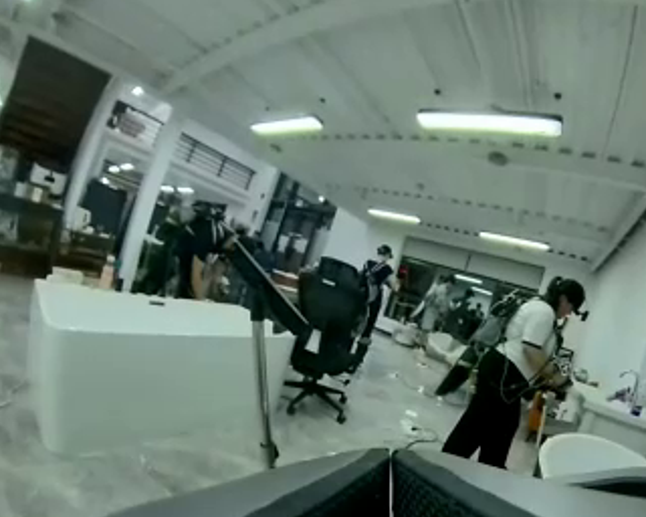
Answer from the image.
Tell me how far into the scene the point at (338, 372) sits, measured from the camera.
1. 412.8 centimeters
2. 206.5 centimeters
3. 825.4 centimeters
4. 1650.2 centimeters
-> 2. 206.5 centimeters
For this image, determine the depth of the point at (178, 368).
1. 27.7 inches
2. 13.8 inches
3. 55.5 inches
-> 3. 55.5 inches
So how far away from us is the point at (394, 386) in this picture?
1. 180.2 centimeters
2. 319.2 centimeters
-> 2. 319.2 centimeters
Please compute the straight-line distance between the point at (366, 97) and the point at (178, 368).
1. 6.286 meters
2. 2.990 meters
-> 2. 2.990 meters
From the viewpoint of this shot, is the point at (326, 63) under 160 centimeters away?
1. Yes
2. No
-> 2. No
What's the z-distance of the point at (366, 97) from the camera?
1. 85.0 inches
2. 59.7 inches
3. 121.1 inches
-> 3. 121.1 inches
